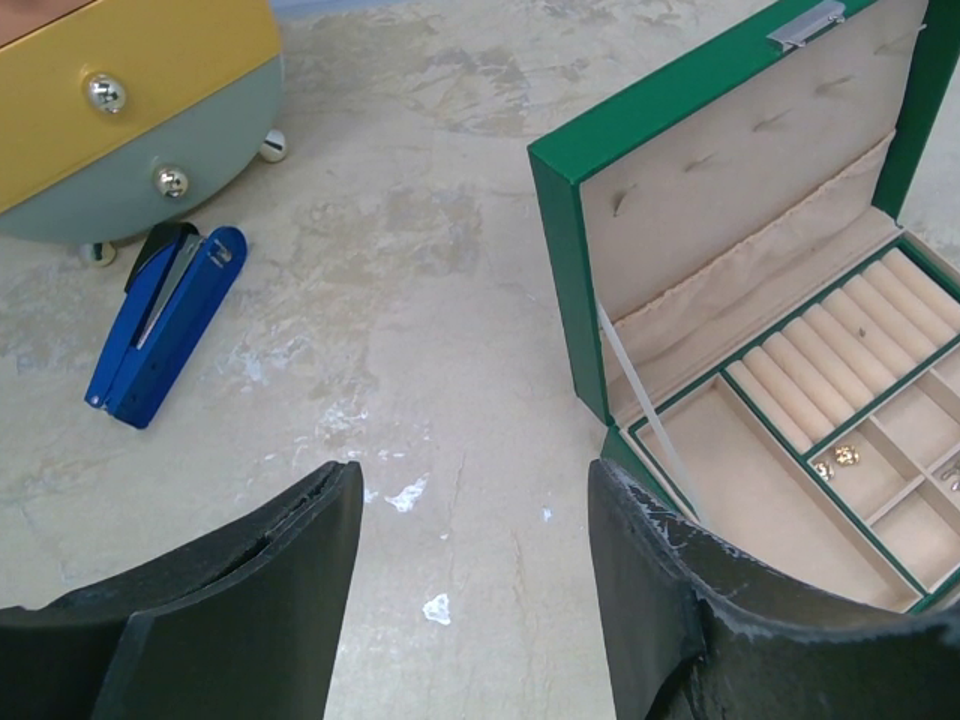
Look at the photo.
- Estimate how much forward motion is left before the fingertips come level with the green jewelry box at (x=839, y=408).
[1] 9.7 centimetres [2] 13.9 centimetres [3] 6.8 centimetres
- 2
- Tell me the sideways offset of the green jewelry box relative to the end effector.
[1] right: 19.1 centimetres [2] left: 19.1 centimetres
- 1
